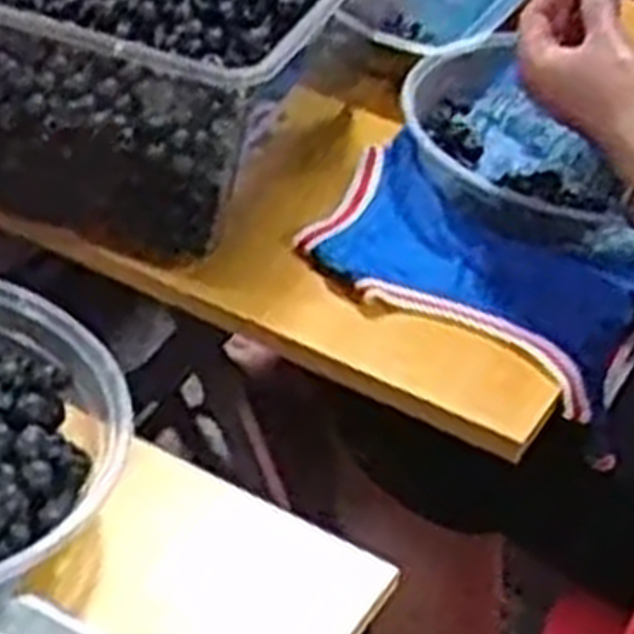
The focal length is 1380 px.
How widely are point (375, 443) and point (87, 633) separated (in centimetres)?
43.4

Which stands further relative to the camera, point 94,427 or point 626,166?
point 626,166

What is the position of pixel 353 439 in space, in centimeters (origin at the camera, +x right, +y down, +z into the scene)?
(2.4, 8.3, 92.6)

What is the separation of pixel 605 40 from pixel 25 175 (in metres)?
0.332

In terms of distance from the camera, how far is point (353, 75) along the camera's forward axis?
956 millimetres

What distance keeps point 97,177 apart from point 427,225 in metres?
0.215

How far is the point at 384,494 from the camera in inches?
37.26

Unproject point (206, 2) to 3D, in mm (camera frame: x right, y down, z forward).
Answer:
(-65, -183, 808)

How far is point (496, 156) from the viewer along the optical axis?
0.929 meters

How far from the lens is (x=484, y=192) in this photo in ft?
2.676

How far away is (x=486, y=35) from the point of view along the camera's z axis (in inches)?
37.28

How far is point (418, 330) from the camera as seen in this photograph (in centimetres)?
76.6

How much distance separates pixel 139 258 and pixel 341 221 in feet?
0.417

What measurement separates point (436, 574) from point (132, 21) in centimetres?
43.0

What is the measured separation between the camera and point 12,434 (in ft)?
1.759

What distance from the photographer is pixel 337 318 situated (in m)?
0.770

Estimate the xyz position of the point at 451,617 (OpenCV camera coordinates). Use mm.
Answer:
(94, 211, 967)

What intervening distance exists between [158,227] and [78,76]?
0.096 meters

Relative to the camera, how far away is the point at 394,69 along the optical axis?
0.970 m
